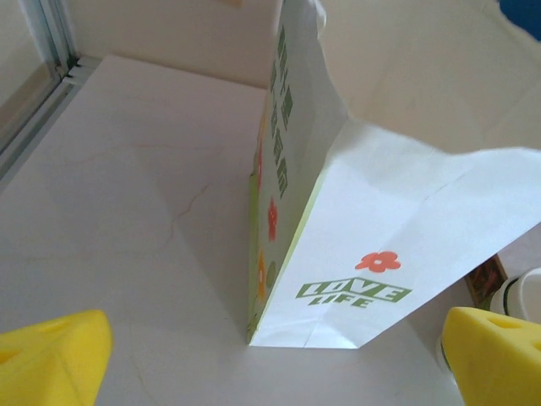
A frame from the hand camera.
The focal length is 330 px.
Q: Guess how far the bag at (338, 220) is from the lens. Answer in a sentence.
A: From the lens, the bag at (338, 220) is about 148 mm away.
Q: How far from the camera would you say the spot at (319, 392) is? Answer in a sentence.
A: The spot at (319, 392) has a depth from the camera of 293 mm.
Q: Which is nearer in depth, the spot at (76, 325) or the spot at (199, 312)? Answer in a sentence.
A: Between the spot at (76, 325) and the spot at (199, 312), the one more in the foreground is the spot at (76, 325).
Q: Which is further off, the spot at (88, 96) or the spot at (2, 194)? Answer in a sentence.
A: Of the spot at (88, 96) and the spot at (2, 194), the camera is farther from the spot at (88, 96).
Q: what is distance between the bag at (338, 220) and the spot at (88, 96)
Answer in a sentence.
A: The vector from the bag at (338, 220) to the spot at (88, 96) has a length of 442 mm.
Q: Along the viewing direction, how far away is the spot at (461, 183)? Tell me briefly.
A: The spot at (461, 183) sits 128 mm from the camera.
